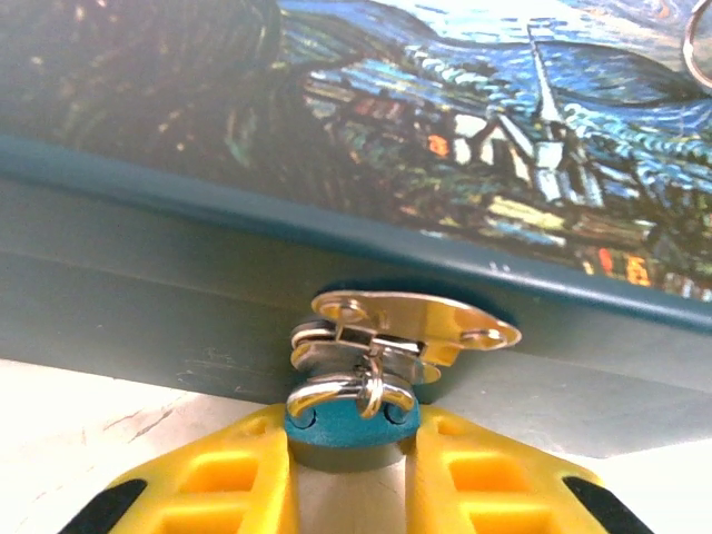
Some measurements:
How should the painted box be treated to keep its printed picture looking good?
Avoid scraping the printed surface.
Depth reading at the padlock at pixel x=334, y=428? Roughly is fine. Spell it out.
seventy-six millimetres
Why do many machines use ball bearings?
They reduce friction between moving parts so that shafts and wheels turn smoothly.
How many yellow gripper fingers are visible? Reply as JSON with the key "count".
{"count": 2}
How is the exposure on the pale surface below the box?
Very bright, partly washed out.
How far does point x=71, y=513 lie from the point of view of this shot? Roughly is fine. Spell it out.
eighty-four millimetres
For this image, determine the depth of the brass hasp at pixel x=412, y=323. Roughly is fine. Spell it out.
fifty-seven millimetres
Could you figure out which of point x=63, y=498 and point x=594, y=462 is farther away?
point x=594, y=462
